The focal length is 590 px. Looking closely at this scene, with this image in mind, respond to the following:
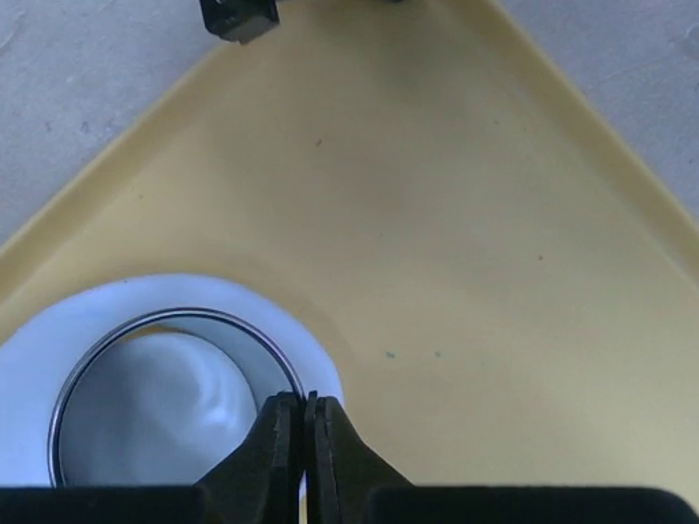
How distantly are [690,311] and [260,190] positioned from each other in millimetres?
138

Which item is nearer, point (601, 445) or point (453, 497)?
point (453, 497)

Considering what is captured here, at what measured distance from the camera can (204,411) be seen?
6.61 inches

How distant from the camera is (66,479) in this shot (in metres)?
0.161

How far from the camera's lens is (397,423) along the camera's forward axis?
17.8cm

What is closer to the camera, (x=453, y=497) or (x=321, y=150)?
(x=453, y=497)

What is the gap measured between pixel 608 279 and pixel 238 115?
0.123 metres

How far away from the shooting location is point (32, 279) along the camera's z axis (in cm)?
17.1

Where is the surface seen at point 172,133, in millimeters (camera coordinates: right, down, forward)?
(-53, -39, 176)

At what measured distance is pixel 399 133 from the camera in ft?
0.599

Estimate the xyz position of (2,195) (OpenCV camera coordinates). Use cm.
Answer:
(-10.5, -2.0, 17.3)

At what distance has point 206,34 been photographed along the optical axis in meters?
0.180

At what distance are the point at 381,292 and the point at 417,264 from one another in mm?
14

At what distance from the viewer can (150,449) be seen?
0.166 meters

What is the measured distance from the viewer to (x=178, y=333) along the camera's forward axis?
0.553ft

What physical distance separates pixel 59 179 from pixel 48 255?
0.077 feet

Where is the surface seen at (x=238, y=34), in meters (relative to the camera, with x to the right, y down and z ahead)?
(-0.019, -0.039, 0.103)

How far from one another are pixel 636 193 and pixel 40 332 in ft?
0.606

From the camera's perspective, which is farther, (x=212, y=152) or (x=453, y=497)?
(x=212, y=152)

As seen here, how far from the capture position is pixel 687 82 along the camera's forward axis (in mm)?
193

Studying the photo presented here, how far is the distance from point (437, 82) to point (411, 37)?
0.016 m
